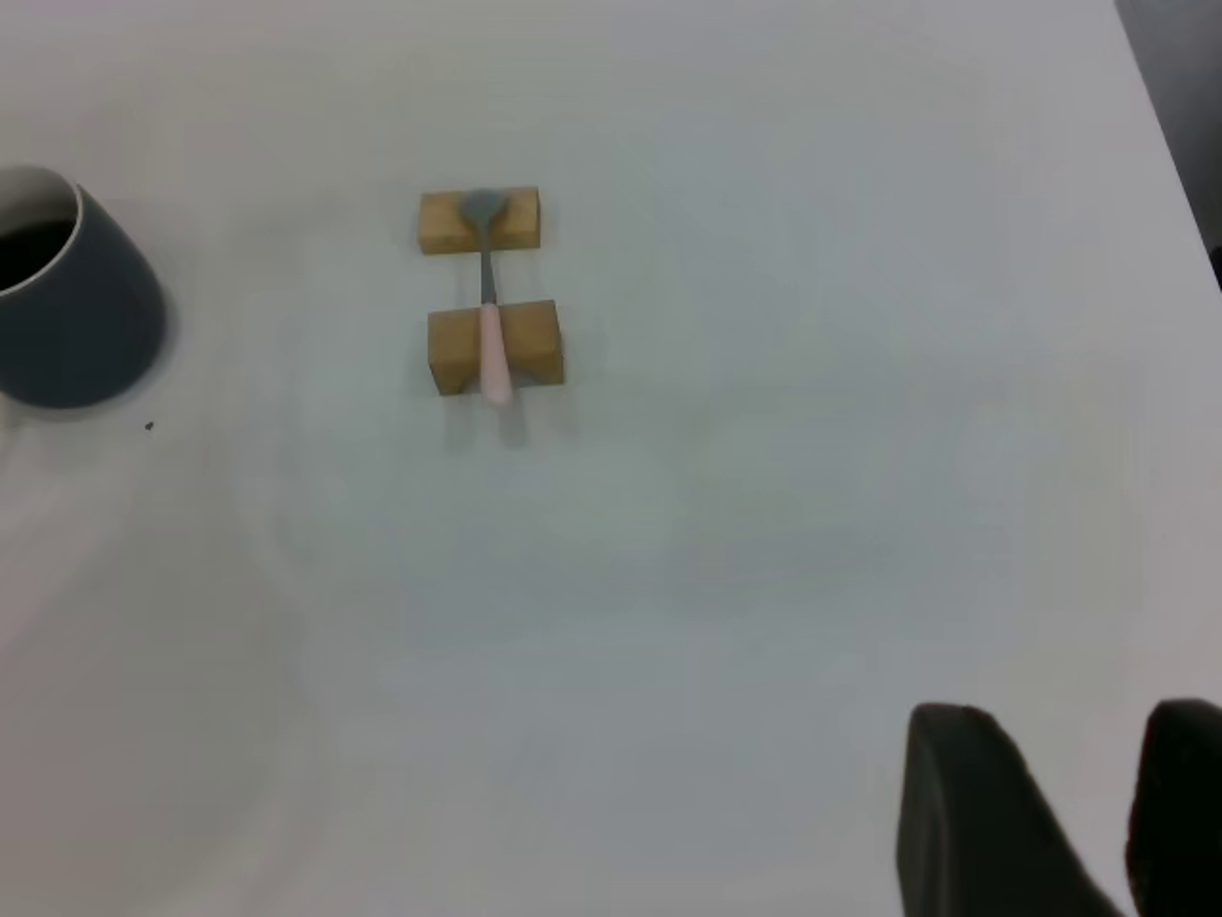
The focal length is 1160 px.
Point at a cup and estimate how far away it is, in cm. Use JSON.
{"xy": [67, 304], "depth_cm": 54.0}
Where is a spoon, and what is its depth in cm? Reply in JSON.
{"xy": [491, 323], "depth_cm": 55.3}
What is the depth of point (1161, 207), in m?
0.613
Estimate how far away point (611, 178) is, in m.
0.640
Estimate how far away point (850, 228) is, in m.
0.615
